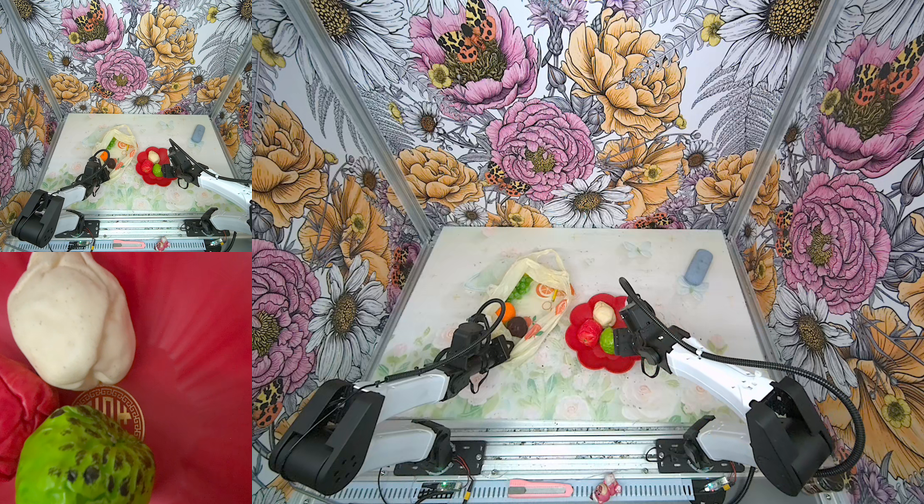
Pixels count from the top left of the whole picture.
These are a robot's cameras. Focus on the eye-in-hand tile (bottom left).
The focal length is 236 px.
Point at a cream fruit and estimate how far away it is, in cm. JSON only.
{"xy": [69, 315], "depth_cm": 11.4}
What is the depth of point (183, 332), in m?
0.163
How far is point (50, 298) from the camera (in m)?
0.115
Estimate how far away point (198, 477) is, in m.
0.159
